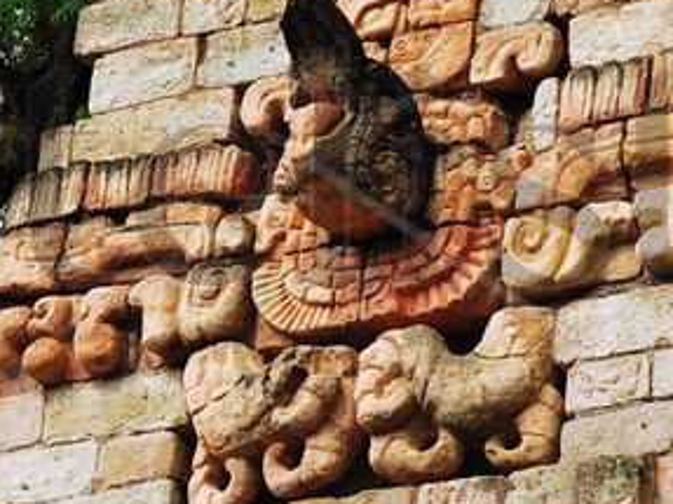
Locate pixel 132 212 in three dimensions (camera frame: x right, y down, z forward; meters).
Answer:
(-0.53, -0.10, 9.71)

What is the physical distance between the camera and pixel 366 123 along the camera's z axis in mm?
9113

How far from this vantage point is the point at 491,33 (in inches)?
368

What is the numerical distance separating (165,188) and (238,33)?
481 millimetres

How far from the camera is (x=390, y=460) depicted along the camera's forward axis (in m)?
8.86

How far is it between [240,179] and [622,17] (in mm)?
1112

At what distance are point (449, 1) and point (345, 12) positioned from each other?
0.30 m

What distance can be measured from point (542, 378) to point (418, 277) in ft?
1.59

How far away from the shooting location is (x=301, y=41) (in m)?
9.14

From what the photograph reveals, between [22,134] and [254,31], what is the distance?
5.53 meters

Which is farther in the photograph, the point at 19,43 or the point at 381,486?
the point at 19,43

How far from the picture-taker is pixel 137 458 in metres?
9.32

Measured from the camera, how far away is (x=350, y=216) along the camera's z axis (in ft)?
30.0

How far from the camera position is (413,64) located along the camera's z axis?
941cm

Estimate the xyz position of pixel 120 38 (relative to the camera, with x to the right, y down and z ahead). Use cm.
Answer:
(-58, -58, 1001)

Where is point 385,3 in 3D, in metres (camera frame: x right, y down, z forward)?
(0.13, -0.64, 9.57)

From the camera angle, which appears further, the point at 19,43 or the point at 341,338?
the point at 19,43

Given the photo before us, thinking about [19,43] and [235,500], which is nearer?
[235,500]

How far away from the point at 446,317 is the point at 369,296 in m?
0.21

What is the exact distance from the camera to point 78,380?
9.56 meters

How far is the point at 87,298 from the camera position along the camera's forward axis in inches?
379
